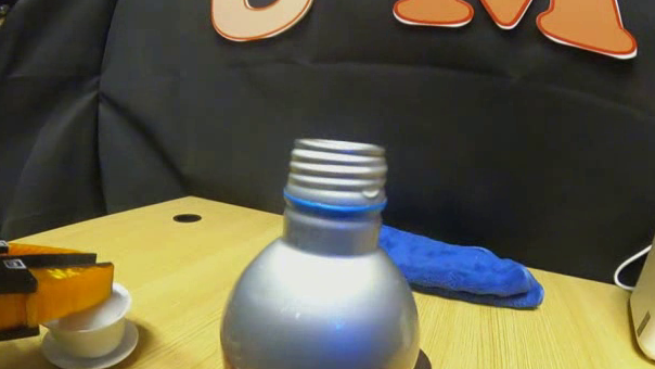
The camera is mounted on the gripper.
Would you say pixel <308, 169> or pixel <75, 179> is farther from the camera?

pixel <75, 179>

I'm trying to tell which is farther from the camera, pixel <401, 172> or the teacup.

pixel <401, 172>

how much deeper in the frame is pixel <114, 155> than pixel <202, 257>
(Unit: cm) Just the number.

35

